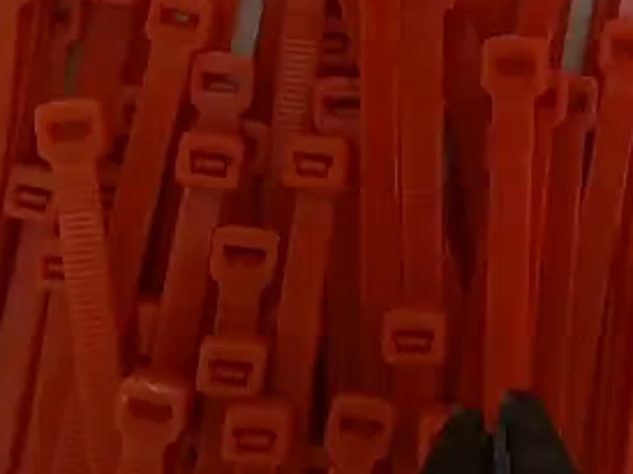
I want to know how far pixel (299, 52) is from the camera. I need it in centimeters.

Roughly 13.7 cm from the viewpoint.

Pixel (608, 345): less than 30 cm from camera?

Yep

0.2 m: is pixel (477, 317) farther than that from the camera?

Nope

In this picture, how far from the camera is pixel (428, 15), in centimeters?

About 13.1 cm from the camera.

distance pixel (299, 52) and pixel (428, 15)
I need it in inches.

I get 0.8 in.

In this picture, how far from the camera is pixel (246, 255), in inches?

I'd say 5.4 in.

